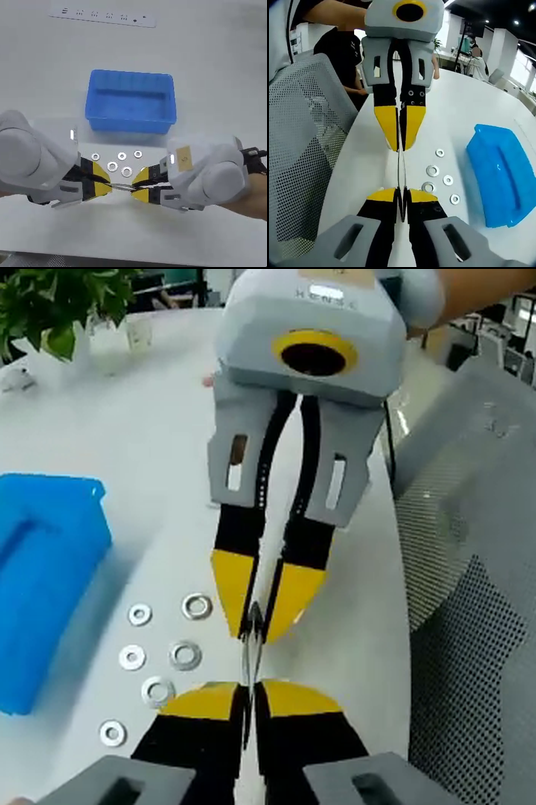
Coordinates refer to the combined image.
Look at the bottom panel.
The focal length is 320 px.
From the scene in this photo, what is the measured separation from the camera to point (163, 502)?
26.8cm

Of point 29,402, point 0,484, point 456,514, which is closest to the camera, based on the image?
point 0,484

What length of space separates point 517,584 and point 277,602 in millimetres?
174

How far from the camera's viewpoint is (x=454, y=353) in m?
3.60

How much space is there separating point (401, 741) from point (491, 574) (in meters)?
0.14

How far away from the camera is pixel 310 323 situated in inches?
3.19

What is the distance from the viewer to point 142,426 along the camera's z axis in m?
0.36

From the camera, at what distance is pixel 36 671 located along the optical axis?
0.14 meters

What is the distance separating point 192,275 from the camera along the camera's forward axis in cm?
127.7

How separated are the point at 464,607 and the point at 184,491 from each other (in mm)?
256

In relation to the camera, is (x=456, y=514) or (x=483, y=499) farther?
(x=456, y=514)

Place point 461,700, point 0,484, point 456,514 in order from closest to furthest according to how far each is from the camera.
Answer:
point 461,700, point 0,484, point 456,514

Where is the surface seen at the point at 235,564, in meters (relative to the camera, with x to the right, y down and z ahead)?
(-0.016, 0.013, 0.152)

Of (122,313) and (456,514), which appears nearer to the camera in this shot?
(456,514)

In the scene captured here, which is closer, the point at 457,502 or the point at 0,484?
the point at 0,484

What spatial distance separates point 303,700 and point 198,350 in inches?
29.77

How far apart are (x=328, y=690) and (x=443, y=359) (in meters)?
5.32

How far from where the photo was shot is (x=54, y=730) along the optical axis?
128 millimetres

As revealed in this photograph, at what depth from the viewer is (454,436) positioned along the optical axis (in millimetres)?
272

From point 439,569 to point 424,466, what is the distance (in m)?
0.12

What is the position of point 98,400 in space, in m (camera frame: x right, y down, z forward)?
(-0.270, -0.222, 0.431)

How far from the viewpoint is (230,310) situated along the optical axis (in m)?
0.09

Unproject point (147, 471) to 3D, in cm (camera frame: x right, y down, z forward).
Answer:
(-12.1, -6.7, 30.1)
